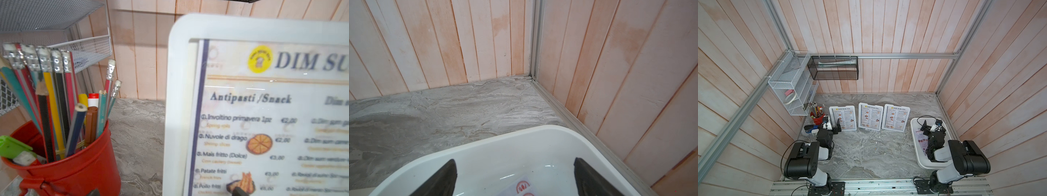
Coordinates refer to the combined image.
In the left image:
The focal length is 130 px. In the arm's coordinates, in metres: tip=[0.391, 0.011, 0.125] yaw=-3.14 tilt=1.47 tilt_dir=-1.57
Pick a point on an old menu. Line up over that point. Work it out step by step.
Old menu: pixel (267, 140)
Where the gripper would land: (165, 193)
Gap right in the picture ≈ 0.064 m
Gap up in the picture ≈ 0.011 m
Picture right, in the arm's axes = (cos(yaw), sin(yaw)) = (cos(-3.14), sin(-3.14)) = (-1.000, -0.002)
Picture up, in the arm's axes = (-sin(yaw), cos(yaw)) = (0.002, -1.000)
Move = gap right × picture right + gap up × picture up = 0.064 × (-1.000, -0.002) + 0.011 × (0.002, -1.000) = (-0.064, -0.011) m
New position = tip + move = (0.391, 0.011) + (-0.064, -0.011) = (0.327, 0.000) m
Distance to move = √((-0.064)² + (-0.011)²) = 0.065 m
Lined up before the move (within 0.02 m)? 0.065 ≥ 0.02, so no
